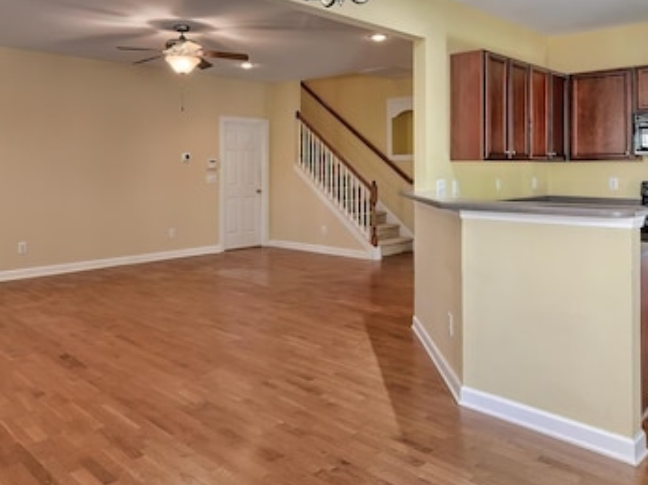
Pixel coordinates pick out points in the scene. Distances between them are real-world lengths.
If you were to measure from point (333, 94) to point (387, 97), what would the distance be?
1088 mm

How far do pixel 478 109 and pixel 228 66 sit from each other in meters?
4.22

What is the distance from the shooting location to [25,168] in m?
6.54

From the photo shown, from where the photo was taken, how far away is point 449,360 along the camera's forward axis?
3437mm

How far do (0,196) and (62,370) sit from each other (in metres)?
3.64

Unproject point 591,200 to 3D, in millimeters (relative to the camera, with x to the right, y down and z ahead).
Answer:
(2673, -434, 5564)

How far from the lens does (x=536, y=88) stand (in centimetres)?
494

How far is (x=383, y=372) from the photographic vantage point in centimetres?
362

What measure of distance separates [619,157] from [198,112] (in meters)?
5.56

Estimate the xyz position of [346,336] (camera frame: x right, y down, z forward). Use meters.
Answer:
(0.17, 0.71, 4.36)

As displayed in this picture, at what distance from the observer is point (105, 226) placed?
7304mm

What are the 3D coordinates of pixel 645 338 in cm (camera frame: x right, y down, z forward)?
(157, 46, 278)

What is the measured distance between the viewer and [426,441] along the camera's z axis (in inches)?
107

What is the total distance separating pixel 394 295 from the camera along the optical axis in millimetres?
5701

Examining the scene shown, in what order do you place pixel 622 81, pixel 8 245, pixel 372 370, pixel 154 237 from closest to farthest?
pixel 372 370, pixel 622 81, pixel 8 245, pixel 154 237

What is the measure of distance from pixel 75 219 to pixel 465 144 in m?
5.01

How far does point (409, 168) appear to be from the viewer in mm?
8644

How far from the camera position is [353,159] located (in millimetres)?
9101

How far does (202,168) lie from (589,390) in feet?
21.7

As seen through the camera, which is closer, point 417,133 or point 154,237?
point 417,133

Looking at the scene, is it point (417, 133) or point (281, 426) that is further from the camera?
point (417, 133)

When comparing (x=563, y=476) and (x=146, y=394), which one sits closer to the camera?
(x=563, y=476)

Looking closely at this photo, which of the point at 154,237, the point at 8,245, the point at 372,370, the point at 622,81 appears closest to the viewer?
the point at 372,370
